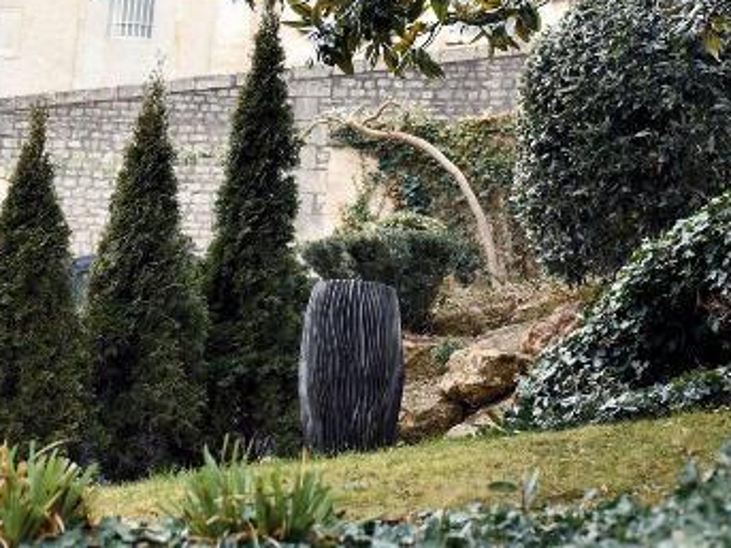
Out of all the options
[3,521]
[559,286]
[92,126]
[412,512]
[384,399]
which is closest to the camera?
[3,521]

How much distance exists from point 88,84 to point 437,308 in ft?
51.0

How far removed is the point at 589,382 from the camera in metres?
8.74

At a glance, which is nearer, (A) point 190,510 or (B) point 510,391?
(A) point 190,510

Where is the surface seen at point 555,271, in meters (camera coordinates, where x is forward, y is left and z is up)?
(11.60, -1.41, 0.02)

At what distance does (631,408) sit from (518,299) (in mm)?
6193

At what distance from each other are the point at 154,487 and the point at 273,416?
117 inches

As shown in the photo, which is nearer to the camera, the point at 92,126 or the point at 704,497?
the point at 704,497

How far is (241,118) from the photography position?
1030 centimetres

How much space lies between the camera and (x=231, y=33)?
91.9 ft

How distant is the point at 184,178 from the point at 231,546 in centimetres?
1330

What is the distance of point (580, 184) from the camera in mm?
11023

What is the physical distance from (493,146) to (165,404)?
7.12m

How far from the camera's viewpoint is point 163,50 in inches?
1104

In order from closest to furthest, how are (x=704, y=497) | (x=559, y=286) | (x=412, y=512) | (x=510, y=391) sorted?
(x=704, y=497), (x=412, y=512), (x=510, y=391), (x=559, y=286)

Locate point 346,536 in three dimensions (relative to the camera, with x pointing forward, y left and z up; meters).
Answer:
(4.36, 0.06, -0.74)

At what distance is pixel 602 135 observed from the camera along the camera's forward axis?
10868 mm

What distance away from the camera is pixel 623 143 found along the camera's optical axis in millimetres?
10788

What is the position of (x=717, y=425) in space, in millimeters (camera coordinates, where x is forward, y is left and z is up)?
(6751, -1505, -646)

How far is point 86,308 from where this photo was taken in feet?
32.2

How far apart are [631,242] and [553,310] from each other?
195 centimetres

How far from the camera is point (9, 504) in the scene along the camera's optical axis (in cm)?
433

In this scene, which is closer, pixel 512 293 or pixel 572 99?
pixel 572 99
